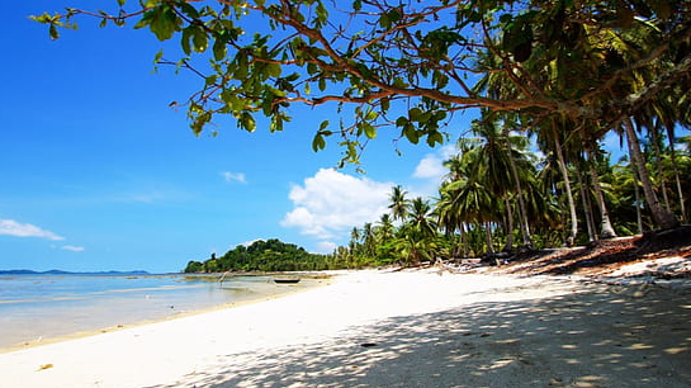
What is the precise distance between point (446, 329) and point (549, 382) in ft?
8.01

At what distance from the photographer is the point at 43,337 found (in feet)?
34.6

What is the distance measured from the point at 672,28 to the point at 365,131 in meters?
3.49

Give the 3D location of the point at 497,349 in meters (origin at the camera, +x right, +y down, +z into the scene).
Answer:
(1.36, 1.36, 3.54)

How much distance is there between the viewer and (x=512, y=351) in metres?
3.37

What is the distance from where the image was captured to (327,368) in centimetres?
385

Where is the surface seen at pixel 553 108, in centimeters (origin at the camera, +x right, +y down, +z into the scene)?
(192, -79, 351)

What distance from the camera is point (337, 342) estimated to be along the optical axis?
5.14 metres

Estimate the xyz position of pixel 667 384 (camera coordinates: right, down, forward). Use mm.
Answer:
(1825, 1071, 2210)

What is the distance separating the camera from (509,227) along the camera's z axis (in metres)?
28.3

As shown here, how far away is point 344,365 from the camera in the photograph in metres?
3.84

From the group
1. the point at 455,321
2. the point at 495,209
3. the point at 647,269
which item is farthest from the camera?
the point at 495,209

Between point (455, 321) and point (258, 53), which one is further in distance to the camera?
point (455, 321)

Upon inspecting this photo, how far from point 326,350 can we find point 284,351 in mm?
692

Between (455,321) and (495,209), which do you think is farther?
(495,209)

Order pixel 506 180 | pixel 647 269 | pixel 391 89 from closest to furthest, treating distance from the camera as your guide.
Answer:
pixel 391 89 → pixel 647 269 → pixel 506 180

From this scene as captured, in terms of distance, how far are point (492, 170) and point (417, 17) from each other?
24182 millimetres

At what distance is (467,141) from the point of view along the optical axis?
29880 mm

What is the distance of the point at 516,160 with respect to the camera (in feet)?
89.6

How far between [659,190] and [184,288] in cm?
4274

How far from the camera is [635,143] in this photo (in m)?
14.3

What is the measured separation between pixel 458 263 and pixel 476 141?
38.8 ft

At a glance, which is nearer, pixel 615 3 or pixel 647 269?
pixel 615 3
